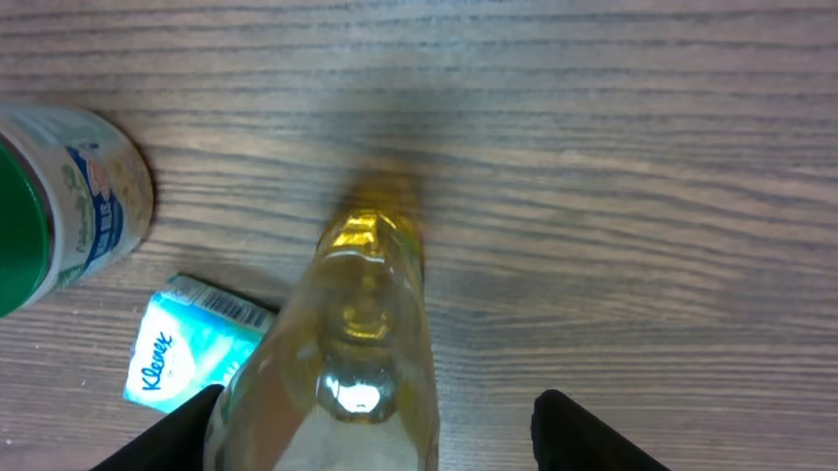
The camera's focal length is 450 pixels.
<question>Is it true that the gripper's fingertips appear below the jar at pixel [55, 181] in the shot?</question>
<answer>yes</answer>
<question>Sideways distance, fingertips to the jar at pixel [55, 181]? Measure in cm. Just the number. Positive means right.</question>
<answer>-10.3</answer>
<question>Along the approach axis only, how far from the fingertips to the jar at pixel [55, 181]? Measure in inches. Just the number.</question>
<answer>2.2</answer>
